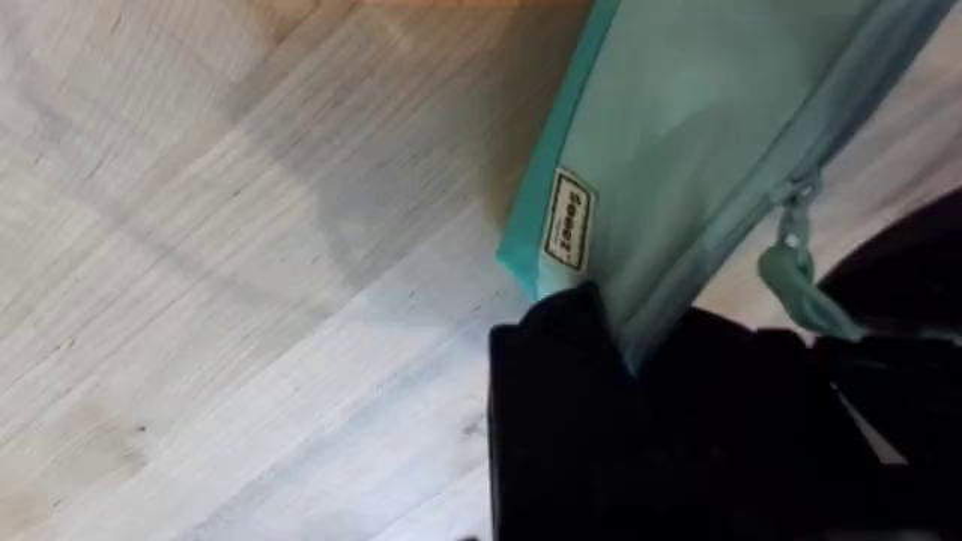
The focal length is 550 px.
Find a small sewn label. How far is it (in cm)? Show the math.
Position in the image: (568, 218)
Edges: (563, 264), (577, 179)
Size in pixels = √((577 − 563)² + (264 − 179)²) = 86 px
Physical size ≈ 2.9 cm
Distance = focal length × physical size ÷ size in pixels = 550 × 2.9 ÷ 86 = 18.5 cm
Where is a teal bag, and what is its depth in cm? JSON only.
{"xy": [719, 90], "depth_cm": 14.9}
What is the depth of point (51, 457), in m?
0.261
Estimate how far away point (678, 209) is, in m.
0.157
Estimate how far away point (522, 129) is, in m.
0.225
